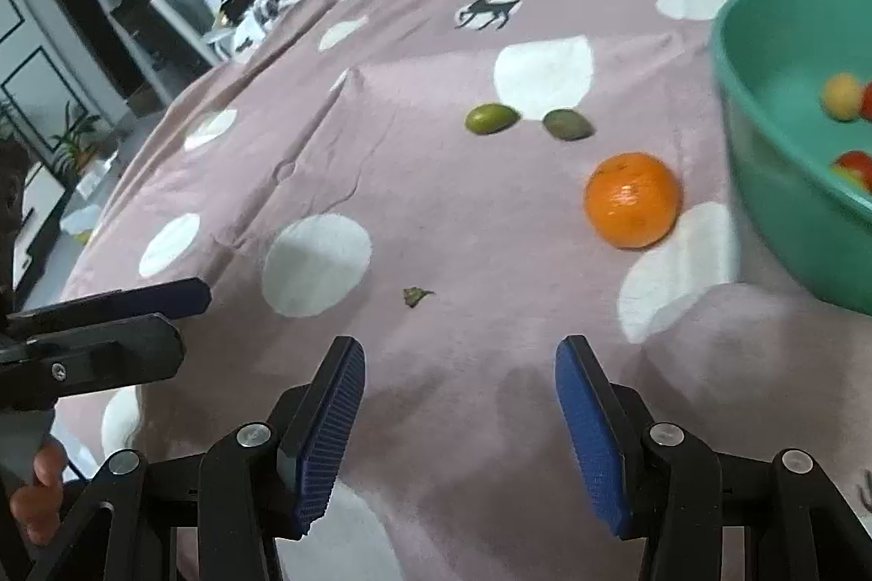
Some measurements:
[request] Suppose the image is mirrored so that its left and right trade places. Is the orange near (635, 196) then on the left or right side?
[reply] left
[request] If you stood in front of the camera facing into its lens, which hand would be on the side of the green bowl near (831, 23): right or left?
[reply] left
